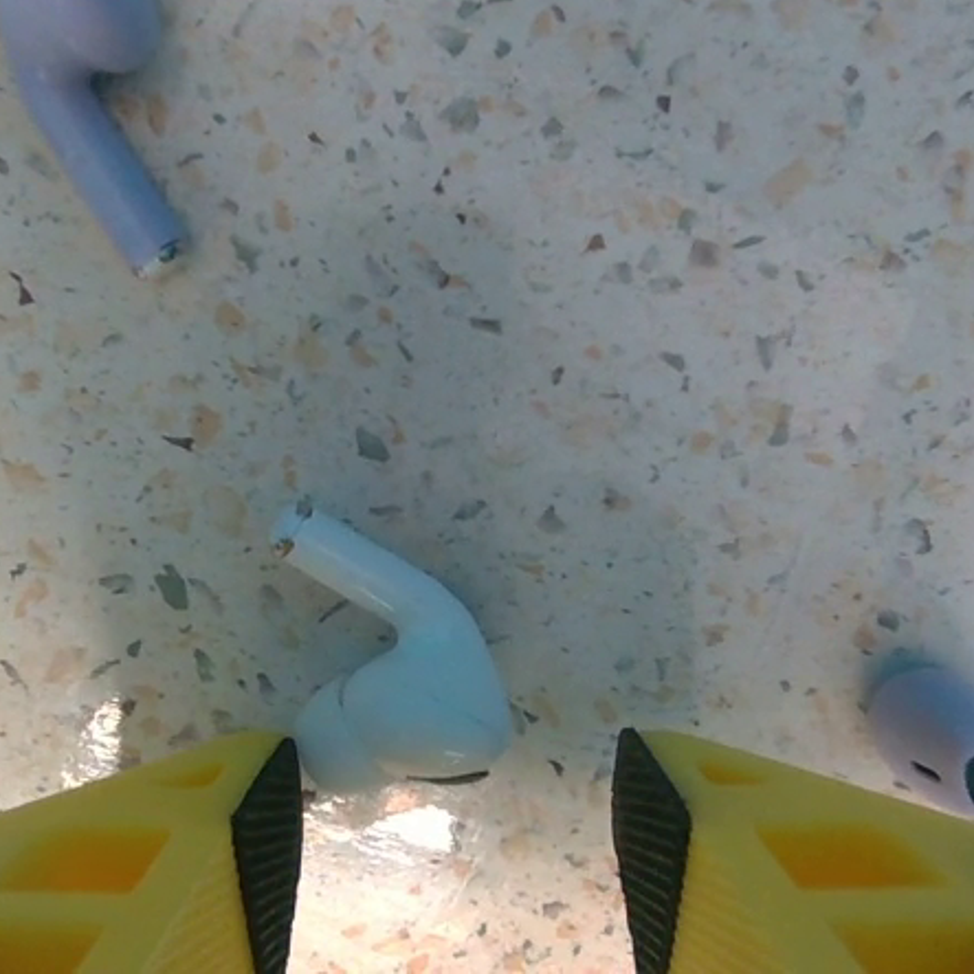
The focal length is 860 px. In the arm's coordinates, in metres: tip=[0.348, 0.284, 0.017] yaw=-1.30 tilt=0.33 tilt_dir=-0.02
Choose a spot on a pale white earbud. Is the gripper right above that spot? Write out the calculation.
Pale white earbud: at (421, 711)
Going straight down, the gripper lands at: (457, 774)
Offset right in the picture ≈ -0.004 m
Offset up in the picture ≈ 0.009 m
Picture right, in the arm's axes = (cos(yaw), sin(yaw)) = (cos(-1.30), sin(-1.30)) = (0.267, -0.964)
Picture up, in the arm's axes = (-sin(yaw), cos(yaw)) = (0.964, 0.267)
Move = offset right · picture right + offset up · picture up = -0.004 · (0.267, -0.964) + 0.009 · (0.964, 0.267) = (0.008, 0.006) m
Goal = tip + move = (0.348, 0.284) + (0.008, 0.006) = (0.356, 0.290) m
Length of the move = √(0.008² + 0.006²) = 0.010 m
Lined up (within 0.02 m)? 0.010 < 0.02, so yes
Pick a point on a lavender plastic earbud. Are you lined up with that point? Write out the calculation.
Lavender plastic earbud: at (937, 731)
Going straight down, the gripper lands at: (457, 774)
Offset right in the picture ≈ 0.051 m
Offset up in the picture ≈ 0.005 m
Picture right, in the arm's axes = (cos(yaw), sin(yaw)) = (cos(-1.30), sin(-1.30)) = (0.267, -0.964)
Picture up, in the arm's axes = (-sin(yaw), cos(yaw)) = (0.964, 0.267)
Move = offset right · picture right + offset up · picture up = 0.051 · (0.267, -0.964) + 0.005 · (0.964, 0.267) = (0.018, -0.048) m
Goal = tip + move = (0.348, 0.284) + (0.018, -0.048) = (0.366, 0.236) m
Length of the move = √(0.018² + (-0.048)²) = 0.051 m
Lined up (within 0.02 m)? 0.051 ≥ 0.02, so no
